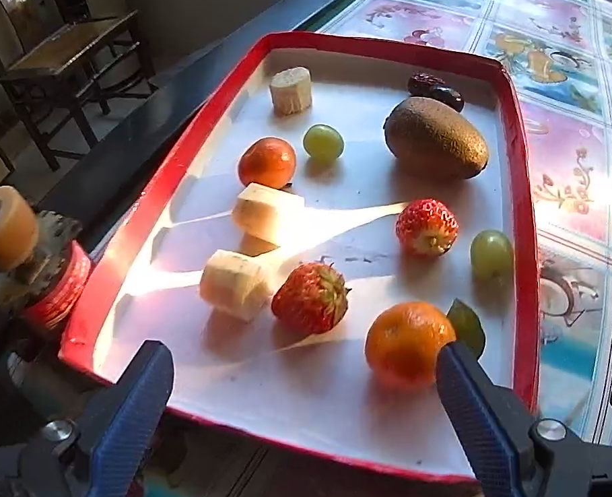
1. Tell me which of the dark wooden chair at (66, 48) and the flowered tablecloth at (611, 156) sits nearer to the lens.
The flowered tablecloth
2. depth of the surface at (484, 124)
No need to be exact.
0.26 metres
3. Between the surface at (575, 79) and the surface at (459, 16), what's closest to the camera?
The surface at (575, 79)
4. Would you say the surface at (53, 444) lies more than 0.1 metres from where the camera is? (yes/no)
No
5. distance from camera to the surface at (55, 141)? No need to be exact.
1.45 metres
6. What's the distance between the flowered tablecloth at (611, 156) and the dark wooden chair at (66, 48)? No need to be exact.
1.42 metres
